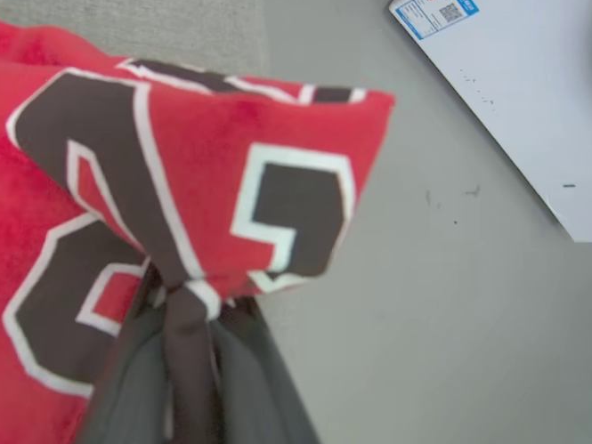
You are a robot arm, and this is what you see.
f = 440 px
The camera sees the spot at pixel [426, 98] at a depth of 87.4 centimetres.
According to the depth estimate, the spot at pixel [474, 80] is 85.0 centimetres from the camera.
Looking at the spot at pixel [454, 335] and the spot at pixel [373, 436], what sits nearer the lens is the spot at pixel [373, 436].
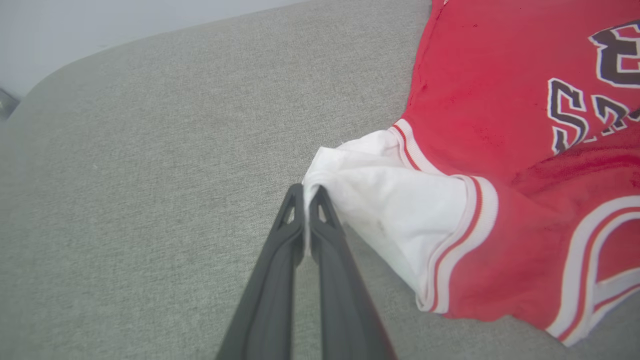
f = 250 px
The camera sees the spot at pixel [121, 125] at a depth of 23.5 centimetres.
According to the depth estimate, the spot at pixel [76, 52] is 50.3 centimetres from the camera.
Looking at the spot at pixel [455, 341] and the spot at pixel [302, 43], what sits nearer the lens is the spot at pixel [455, 341].
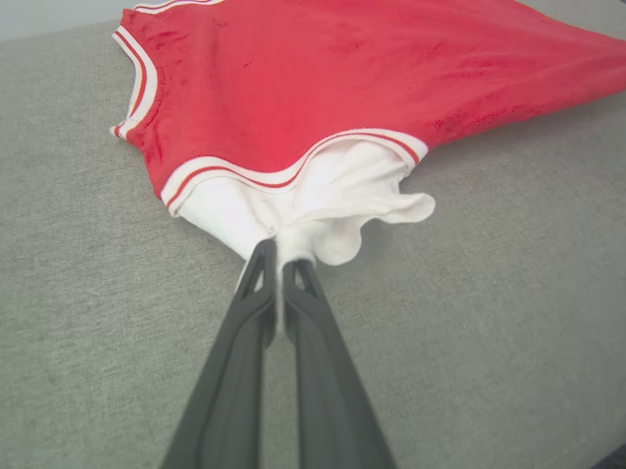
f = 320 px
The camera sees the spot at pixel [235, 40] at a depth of 27.0 centimetres.
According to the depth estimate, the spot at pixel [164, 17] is 28.5 centimetres from the camera.
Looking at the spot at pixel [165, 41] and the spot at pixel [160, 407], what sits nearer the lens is the spot at pixel [160, 407].
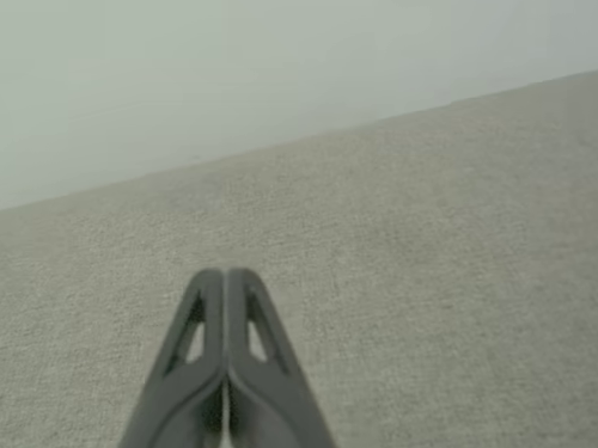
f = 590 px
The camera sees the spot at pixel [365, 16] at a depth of 62.5 centimetres.
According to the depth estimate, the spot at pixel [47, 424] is 25.1 centimetres from the camera.
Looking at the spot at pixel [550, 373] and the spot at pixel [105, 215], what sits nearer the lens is the spot at pixel [550, 373].
